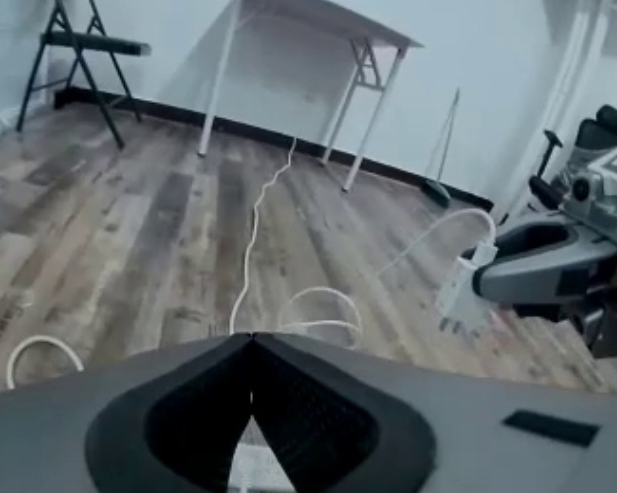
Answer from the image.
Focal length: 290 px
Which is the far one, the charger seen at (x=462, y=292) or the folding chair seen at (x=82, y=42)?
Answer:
the folding chair
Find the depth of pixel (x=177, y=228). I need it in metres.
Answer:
That's 0.716 m.
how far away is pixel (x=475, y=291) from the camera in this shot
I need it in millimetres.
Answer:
The depth is 201 mm.
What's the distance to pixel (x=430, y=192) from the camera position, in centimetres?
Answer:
Close to 209.5 cm.
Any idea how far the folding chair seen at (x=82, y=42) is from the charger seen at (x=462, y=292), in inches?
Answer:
Best guess: 50.3 in.
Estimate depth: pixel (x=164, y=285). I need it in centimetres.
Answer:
55.4 cm from the camera.
